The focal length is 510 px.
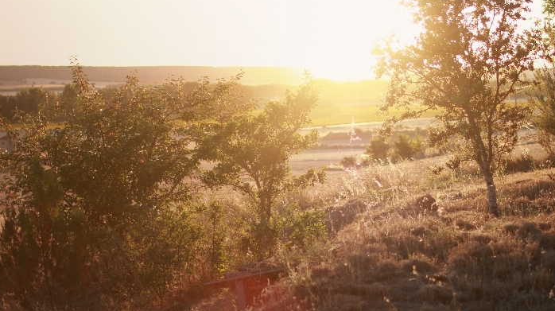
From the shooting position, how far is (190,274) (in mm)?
9669

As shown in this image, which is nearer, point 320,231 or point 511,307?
point 511,307

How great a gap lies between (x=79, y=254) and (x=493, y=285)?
21.7ft

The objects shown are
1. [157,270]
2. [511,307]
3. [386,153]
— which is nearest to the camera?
[511,307]

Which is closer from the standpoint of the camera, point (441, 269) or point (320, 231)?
point (441, 269)

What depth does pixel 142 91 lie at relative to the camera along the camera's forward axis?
10864 millimetres

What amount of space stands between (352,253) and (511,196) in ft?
14.8

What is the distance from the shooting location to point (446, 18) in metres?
9.41

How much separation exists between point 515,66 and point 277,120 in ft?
15.3

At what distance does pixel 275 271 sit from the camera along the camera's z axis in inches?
319

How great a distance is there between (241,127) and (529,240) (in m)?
5.65

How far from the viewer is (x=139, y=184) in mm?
10095

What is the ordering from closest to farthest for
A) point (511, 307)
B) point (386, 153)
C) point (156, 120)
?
point (511, 307), point (156, 120), point (386, 153)

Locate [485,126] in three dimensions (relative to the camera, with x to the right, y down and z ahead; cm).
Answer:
(407, -56, 984)

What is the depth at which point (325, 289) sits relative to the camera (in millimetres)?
7046

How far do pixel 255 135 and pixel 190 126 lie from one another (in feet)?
5.69

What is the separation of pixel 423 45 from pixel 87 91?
694 cm

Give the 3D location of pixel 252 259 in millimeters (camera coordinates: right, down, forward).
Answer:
(-480, 2014, 9960)

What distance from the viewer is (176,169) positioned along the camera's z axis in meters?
10.3

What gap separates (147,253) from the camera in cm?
925

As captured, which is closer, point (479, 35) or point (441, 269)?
point (441, 269)

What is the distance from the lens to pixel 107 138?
10.1 metres

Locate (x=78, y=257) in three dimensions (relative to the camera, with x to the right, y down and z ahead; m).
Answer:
(-3.38, 1.73, 8.93)
